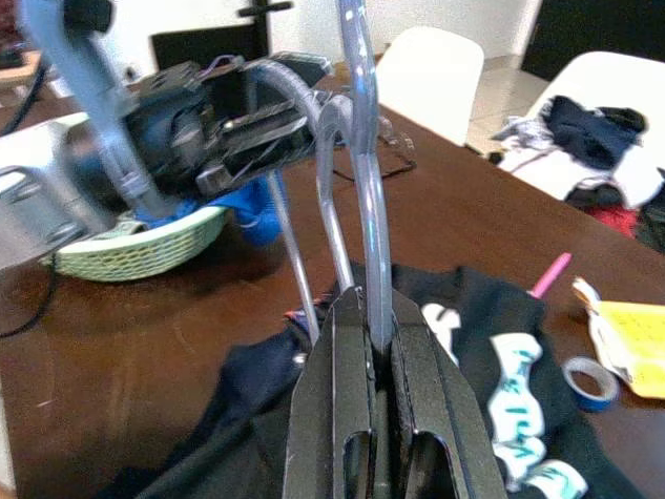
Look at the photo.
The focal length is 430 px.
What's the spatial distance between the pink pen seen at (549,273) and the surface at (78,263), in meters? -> 0.475 meters
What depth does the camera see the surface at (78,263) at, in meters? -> 0.403 meters
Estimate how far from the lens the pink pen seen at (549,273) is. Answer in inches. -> 17.9 inches
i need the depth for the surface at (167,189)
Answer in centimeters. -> 19.9 centimeters
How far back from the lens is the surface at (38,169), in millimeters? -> 183 millimeters
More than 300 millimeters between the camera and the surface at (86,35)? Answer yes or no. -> no
